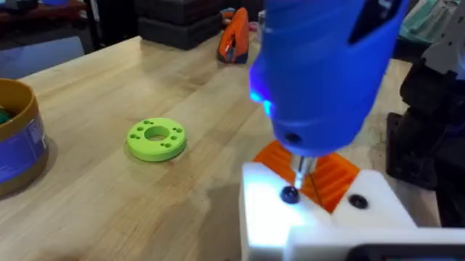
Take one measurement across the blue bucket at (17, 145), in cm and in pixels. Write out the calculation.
Physical size ≈ 13.3 cm
Edge pixels: (24, 83), (24, 187)
Size in the image = 187 - 83 = 104 px
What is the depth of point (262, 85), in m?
0.12
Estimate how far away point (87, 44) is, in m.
2.44
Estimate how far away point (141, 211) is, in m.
0.32
